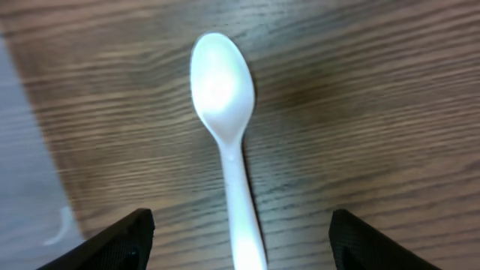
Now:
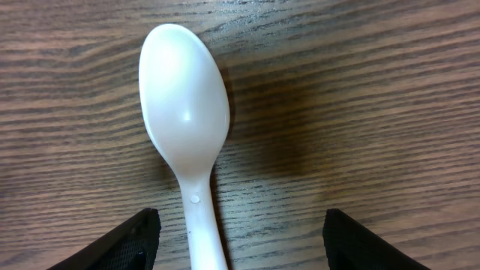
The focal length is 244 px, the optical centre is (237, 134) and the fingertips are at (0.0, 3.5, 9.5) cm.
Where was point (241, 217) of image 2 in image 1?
[264, 176]
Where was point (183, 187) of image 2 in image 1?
[222, 151]
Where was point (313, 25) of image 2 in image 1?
[312, 26]
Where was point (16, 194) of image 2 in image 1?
[101, 162]
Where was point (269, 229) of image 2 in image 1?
[287, 185]
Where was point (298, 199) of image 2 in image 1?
[309, 160]
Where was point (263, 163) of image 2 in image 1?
[280, 132]
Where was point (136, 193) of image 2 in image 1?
[186, 159]
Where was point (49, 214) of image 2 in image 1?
[123, 177]
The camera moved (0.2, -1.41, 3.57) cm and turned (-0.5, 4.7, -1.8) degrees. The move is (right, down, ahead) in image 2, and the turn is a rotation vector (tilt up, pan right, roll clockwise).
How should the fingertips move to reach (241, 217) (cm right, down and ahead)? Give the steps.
Same point in image 1: (264, 176)
Lens distortion: small
With the camera's turn undone = (264, 176) rotated by (0.5, -4.7, 1.8) degrees = (243, 174)
Disparity in y = 174 − 217 = -43 px
Pixels from centre = 174 − 134 = 40 px
Depth = (focal length × move down − pixels from centre × move ahead) / disparity = (244 × (-1.41) − 40 × 3.57) / (-43) = (-344.04 − 142.8) / (-43) = -486.84 / (-43) = 11.3 cm
Right of the camera = (x − centre x) × depth / focal length = (241 − 237) × 11.3 / 244 = 0.2 cm
Down from the camera = (y − centre y) × depth / focal length = (217 − 134) × 11.3 / 244 = 3.8 cm
From the fingertips = (right, down, depth) − fingertips = (0.2, 3.8, 11.3) − (0.0, 3.5, 9.5) = (0.2, 0.3, 1.8) cm
Between the fingers? no
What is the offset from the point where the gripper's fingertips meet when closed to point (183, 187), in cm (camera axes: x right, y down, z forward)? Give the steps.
Same point in image 1: (222, 151)
Lens distortion: small
With the camera's turn undone = (222, 151) rotated by (0.5, -4.7, 1.8) degrees = (201, 148)
Disparity in y = 148 − 187 = -39 px
Pixels from centre = 148 − 134 = 14 px
Depth = (focal length × move down − pixels from centre × move ahead) / disparity = (244 × (-1.41) − 14 × 3.57) / (-39) = (-344.04 − 49.98) / (-39) = -394.02 / (-39) = 10.1 cm
Right of the camera = (x − centre x) × depth / focal length = (183 − 237) × 10.1 / 244 = -2.2 cm
Down from the camera = (y − centre y) × depth / focal length = (187 − 134) × 10.1 / 244 = 2.2 cm
From the fingertips = (right, down, depth) − fingertips = (-2.2, 2.2, 10.1) − (0.0, 3.5, 9.5) = (-2.2, -1.3, 0.6) cm
Between the fingers? maybe
